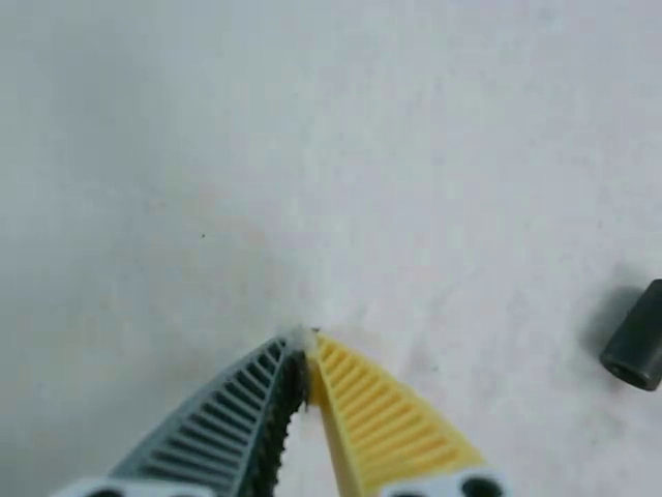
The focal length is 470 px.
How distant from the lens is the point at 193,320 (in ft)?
0.529

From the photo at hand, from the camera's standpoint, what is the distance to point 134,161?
6.85 inches

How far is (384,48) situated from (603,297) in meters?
0.126

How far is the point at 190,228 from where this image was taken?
169 millimetres

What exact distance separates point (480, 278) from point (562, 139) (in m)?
0.065

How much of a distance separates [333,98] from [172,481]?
5.73 inches

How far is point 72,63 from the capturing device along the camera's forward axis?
7.19 inches

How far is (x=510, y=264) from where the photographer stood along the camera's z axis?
0.169m

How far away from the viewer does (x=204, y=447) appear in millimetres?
84

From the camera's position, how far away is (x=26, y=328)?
0.159m

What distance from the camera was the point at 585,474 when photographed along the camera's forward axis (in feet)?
0.505

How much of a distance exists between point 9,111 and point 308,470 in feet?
0.559

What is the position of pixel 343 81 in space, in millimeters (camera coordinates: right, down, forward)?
(5, -67, 184)

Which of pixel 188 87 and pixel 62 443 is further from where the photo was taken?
pixel 188 87

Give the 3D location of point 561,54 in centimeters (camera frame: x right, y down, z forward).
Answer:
(9.4, -8.0, 19.2)
